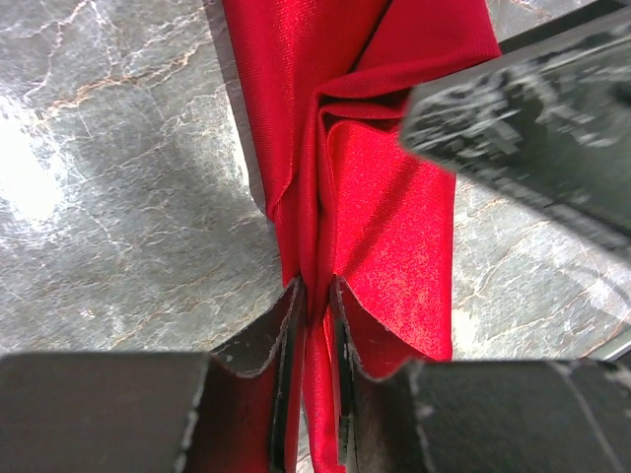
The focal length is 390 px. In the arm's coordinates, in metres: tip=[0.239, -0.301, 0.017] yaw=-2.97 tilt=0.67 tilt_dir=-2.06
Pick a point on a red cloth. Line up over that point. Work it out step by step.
Red cloth: pixel (360, 211)
Spot straight below the gripper: (316, 286)
Error right in the picture ≈ 0.019 m
Error up in the picture ≈ 0.027 m
Picture right, in the arm's axes = (cos(yaw), sin(yaw)) = (cos(-2.97), sin(-2.97)) = (-0.985, -0.171)
Picture up, in the arm's axes = (-sin(yaw), cos(yaw)) = (0.171, -0.985)
Move = error right × picture right + error up × picture up = 0.019 × (-0.985, -0.171) + 0.027 × (0.171, -0.985) = (-0.014, -0.030) m
New position = tip + move = (0.239, -0.301) + (-0.014, -0.030) = (0.225, -0.331) m
Distance to move = √((-0.014)² + (-0.030)²) = 0.033 m
Already lined up (within 0.02 m)? 0.033 ≥ 0.02, so no
